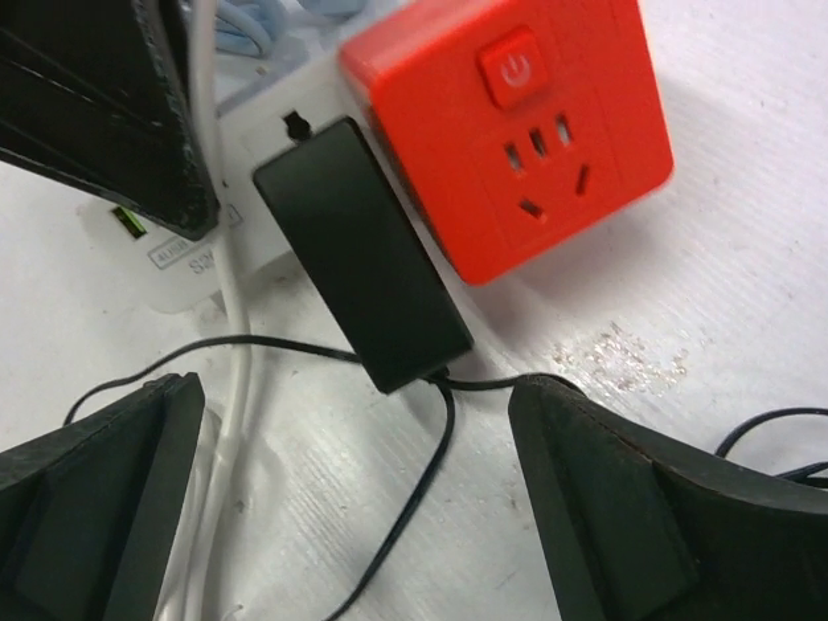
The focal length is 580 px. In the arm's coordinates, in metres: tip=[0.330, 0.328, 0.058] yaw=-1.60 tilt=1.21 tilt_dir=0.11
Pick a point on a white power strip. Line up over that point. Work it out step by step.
White power strip: at (165, 264)
Where the gripper would land: (408, 413)
Offset right in the picture ~ -0.077 m
Offset up in the picture ~ 0.051 m
Picture right, in the arm's axes = (cos(yaw), sin(yaw)) = (cos(-1.60), sin(-1.60)) = (-0.029, -1.000)
Picture up, in the arm's axes = (-sin(yaw), cos(yaw)) = (1.000, -0.029)
Move = offset right * picture right + offset up * picture up = -0.077 * (-0.029, -1.000) + 0.051 * (1.000, -0.029) = (0.053, 0.076) m
New position = tip + move = (0.330, 0.328) + (0.053, 0.076) = (0.383, 0.404) m
Distance to move = sqrt(0.053**2 + 0.076**2) = 0.093 m
Already lined up (within 0.02 m)? 0.093 >= 0.02, so no
